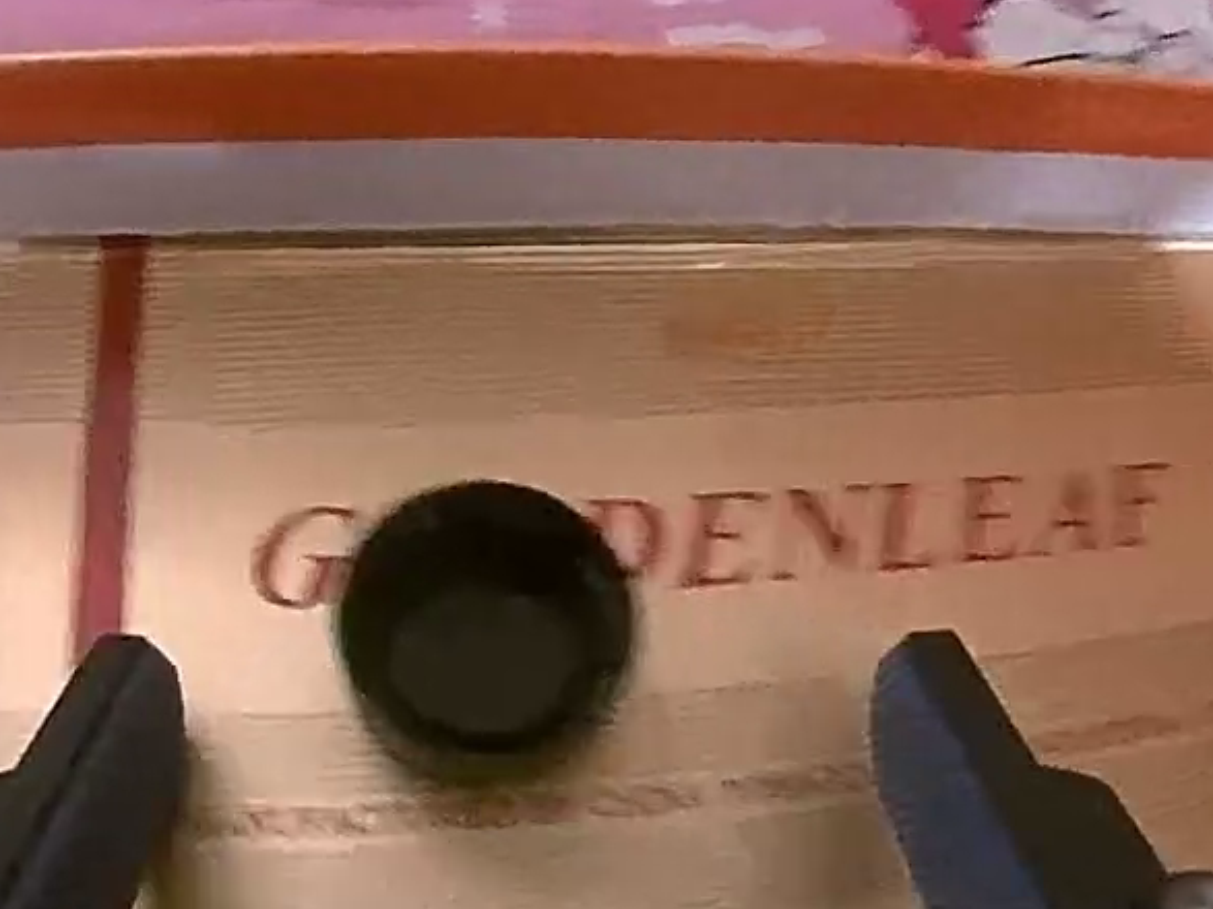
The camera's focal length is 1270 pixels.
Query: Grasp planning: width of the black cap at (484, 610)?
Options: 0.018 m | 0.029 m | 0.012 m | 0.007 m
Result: 0.029 m
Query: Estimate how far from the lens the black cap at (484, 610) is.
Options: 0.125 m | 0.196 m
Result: 0.125 m
